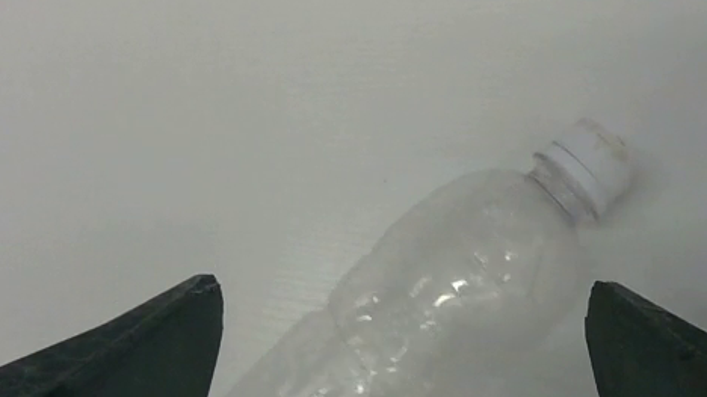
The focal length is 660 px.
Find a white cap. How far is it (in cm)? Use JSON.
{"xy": [586, 153], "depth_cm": 25.3}
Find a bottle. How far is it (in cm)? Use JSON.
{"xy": [466, 283], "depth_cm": 26.7}
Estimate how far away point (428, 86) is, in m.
0.287
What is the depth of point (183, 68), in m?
0.320
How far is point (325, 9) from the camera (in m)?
0.306
